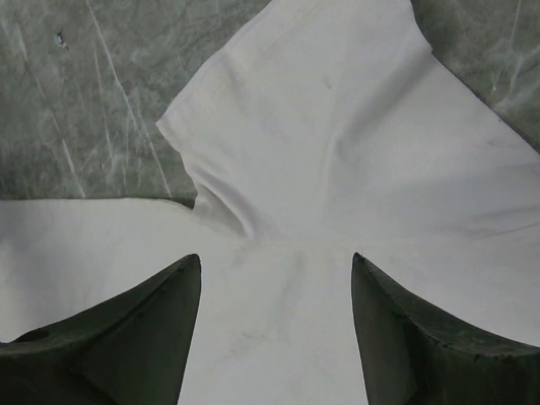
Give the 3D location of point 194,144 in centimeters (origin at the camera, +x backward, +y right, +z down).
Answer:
(-28.7, -5.3, -4.1)

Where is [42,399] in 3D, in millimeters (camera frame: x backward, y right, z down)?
(-56, -32, 28)

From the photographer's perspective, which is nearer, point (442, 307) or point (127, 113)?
point (442, 307)

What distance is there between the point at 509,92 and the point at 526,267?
0.288 feet

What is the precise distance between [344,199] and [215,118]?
10.4cm

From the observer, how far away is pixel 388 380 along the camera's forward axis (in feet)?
0.292

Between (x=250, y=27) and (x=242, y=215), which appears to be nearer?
(x=250, y=27)

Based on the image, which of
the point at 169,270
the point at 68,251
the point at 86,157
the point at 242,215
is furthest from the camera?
the point at 68,251

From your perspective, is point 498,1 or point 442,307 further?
point 442,307

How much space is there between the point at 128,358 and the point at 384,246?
17.8cm

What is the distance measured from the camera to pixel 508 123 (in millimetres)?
188

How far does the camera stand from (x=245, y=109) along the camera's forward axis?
0.857 ft

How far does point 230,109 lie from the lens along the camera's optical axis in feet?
0.873

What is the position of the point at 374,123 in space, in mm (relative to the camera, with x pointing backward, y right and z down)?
(-220, 58, -44)

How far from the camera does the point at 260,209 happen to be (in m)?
0.272

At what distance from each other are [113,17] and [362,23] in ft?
0.650

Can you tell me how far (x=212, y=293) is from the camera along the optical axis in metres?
0.316

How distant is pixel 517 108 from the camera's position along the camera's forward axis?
0.184 m

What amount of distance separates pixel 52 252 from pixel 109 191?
0.428ft

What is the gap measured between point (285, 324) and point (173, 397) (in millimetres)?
176

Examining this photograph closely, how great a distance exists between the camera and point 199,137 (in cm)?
28.4

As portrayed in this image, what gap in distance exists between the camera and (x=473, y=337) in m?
0.072

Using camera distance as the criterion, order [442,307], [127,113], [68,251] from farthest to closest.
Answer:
[68,251], [127,113], [442,307]
